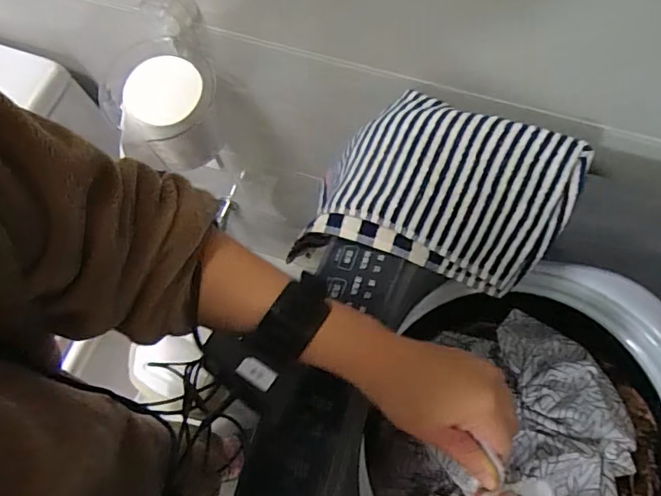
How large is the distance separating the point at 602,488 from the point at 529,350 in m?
0.159

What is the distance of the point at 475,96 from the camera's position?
1.673ft

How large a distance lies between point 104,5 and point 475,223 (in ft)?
1.563

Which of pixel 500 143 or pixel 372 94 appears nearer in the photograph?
pixel 500 143

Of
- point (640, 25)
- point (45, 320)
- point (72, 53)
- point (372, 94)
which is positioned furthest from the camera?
point (72, 53)

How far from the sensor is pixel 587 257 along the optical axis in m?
0.490

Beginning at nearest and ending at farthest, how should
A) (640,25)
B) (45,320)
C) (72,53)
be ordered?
(45,320), (640,25), (72,53)

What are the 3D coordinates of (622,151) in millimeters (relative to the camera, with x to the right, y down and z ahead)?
(296, -98, 509)

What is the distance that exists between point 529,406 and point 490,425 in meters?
0.278

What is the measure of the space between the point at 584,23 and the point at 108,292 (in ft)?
1.366

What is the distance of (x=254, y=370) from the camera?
1.074 ft

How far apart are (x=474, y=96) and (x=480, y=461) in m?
0.346

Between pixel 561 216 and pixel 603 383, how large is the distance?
256 millimetres

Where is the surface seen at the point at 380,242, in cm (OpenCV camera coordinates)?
(4.5, -0.5, 44.8)

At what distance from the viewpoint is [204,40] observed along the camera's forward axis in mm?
583

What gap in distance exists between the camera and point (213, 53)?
60.2cm

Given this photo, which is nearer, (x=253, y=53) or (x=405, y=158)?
(x=405, y=158)

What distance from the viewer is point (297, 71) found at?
570 mm

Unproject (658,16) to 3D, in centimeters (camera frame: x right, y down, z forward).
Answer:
(24.8, -17.5, 38.0)

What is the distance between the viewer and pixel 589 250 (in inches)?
19.02

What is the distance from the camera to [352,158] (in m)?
0.499

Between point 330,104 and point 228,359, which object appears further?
point 330,104

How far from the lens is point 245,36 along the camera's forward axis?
1.810ft
